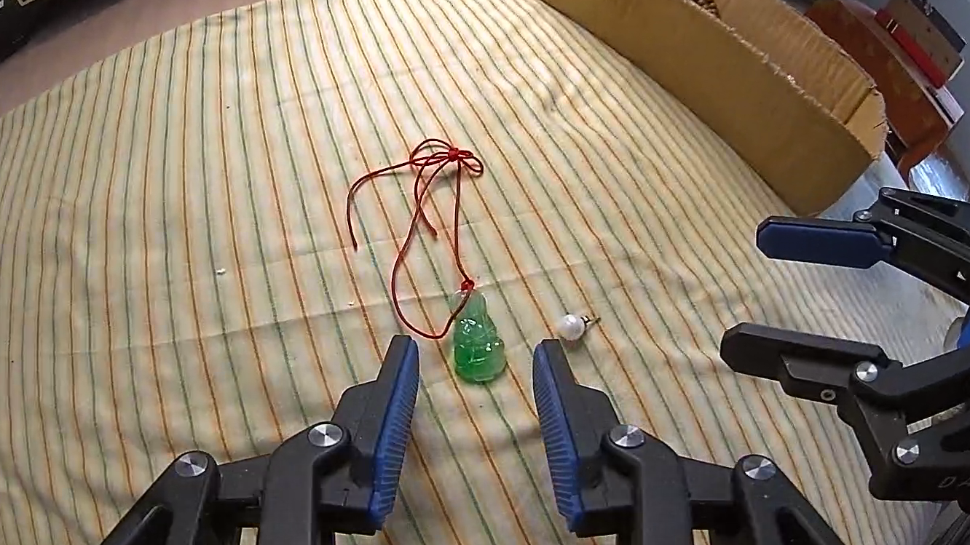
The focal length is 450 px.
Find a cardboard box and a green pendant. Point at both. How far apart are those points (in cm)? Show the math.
Cardboard box: pixel (770, 85), depth ≈ 18.5 cm
Green pendant: pixel (479, 351), depth ≈ 14.3 cm
Offset in the image plane ≈ 19.1 cm
Depth offset = 18.5 - 14.3 = 4.2 cm
Distance = √(offset in the image plane² + depth offset²) = √(19.1² + 4.2²) = 19.6 cm
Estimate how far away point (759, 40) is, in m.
0.304
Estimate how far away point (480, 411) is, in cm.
13.3
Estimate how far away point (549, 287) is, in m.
0.161
